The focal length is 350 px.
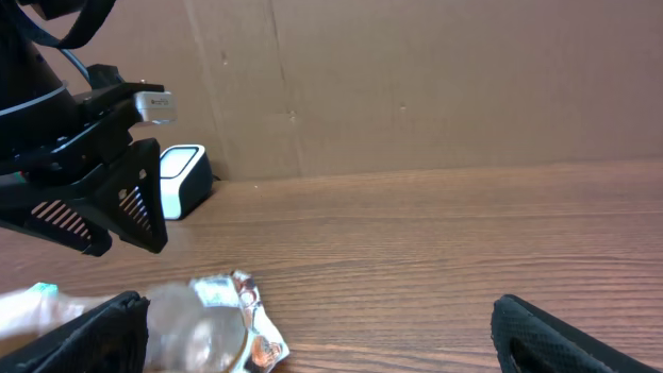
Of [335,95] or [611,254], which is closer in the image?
[611,254]

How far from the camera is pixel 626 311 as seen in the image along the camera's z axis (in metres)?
0.297

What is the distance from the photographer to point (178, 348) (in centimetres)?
26.7

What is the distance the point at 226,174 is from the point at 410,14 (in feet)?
1.438

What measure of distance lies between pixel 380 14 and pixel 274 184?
1.105 feet

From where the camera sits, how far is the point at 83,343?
7.0cm

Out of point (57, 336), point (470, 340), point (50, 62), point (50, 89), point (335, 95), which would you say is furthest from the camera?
point (50, 62)

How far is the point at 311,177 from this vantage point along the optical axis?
0.645 m

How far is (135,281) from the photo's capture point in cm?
42.5

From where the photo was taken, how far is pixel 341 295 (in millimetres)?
358

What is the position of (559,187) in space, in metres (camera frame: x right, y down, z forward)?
(0.330, 0.002, 0.500)

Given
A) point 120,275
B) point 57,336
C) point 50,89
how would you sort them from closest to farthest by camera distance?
point 57,336, point 50,89, point 120,275

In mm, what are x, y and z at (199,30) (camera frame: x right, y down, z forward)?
(-222, -263, 573)

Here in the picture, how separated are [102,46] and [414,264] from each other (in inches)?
25.70

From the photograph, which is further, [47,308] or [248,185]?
[248,185]

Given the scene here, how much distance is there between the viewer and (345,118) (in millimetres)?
600

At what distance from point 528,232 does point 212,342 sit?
1.206 ft

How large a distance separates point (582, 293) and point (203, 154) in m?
0.550

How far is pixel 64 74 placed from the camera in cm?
63.6

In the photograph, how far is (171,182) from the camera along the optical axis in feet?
1.781

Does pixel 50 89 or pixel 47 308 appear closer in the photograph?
pixel 50 89

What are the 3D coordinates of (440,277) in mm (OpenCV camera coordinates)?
(114, 96, 364)

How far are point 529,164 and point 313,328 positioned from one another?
0.467 m
